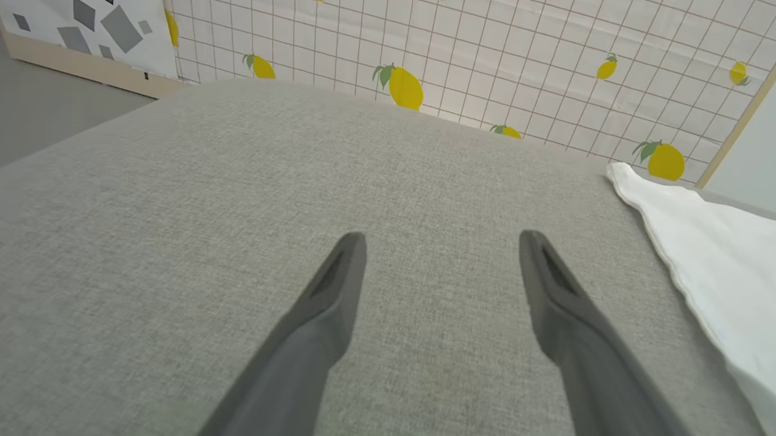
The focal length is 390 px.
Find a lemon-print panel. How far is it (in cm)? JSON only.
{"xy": [477, 8], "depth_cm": 73.7}
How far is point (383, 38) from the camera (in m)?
0.801
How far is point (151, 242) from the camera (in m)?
0.173
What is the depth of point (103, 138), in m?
0.241
